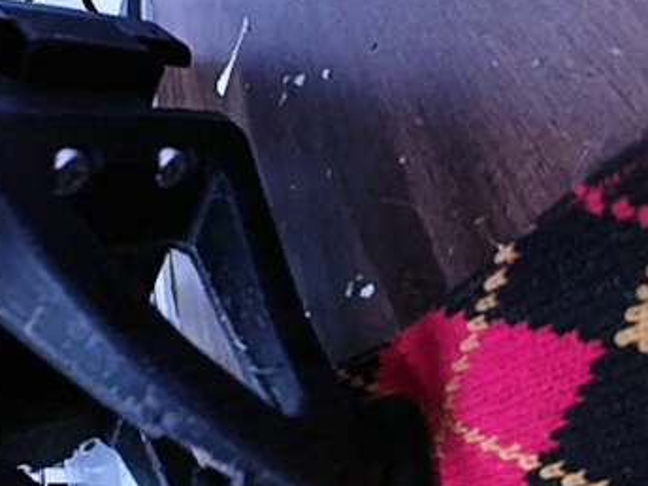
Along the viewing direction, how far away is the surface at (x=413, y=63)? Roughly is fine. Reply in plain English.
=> The surface at (x=413, y=63) lies at roughly 12 cm from the camera.
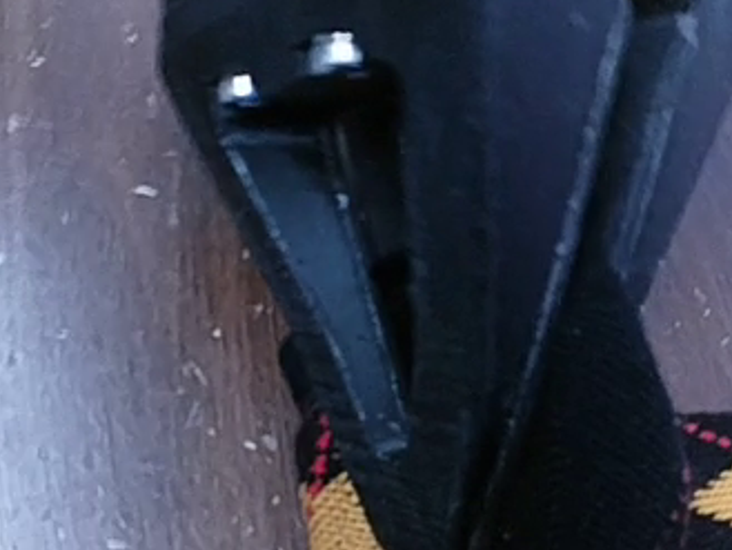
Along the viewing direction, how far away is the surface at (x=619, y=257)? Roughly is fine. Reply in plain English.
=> The surface at (x=619, y=257) lies at roughly 8 cm from the camera.
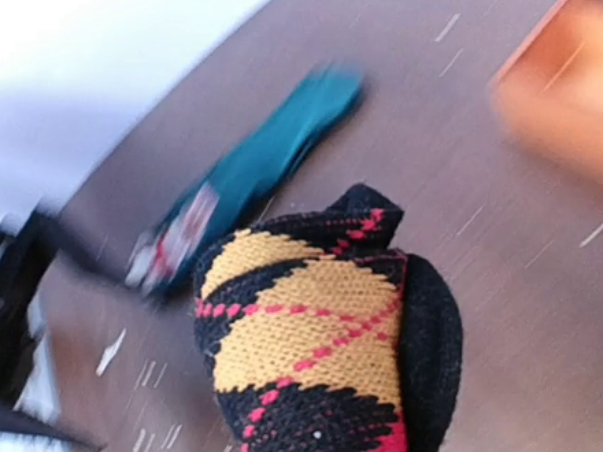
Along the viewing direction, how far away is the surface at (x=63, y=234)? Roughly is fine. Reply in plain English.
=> The surface at (x=63, y=234) lies at roughly 25 cm from the camera.
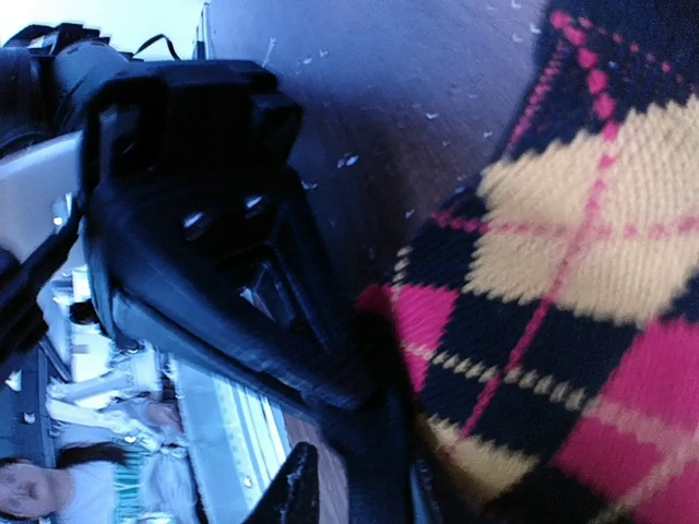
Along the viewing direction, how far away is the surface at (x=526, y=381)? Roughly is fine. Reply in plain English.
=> The surface at (x=526, y=381) lies at roughly 7 cm from the camera.
